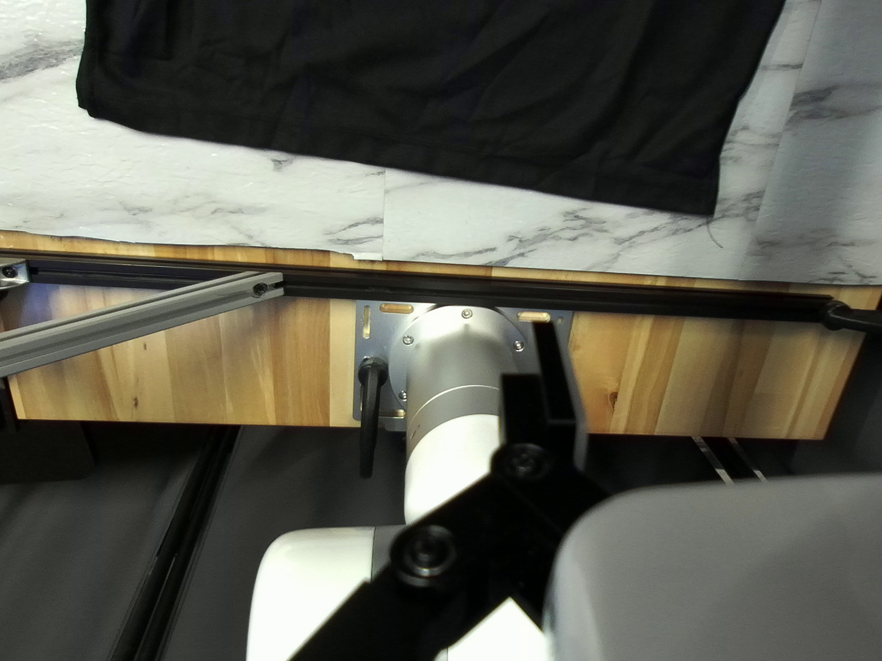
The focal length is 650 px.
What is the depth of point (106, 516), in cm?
55.7
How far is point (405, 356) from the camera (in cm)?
55.8
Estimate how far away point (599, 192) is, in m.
0.510
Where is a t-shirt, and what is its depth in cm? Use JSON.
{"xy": [562, 97], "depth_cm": 47.4}
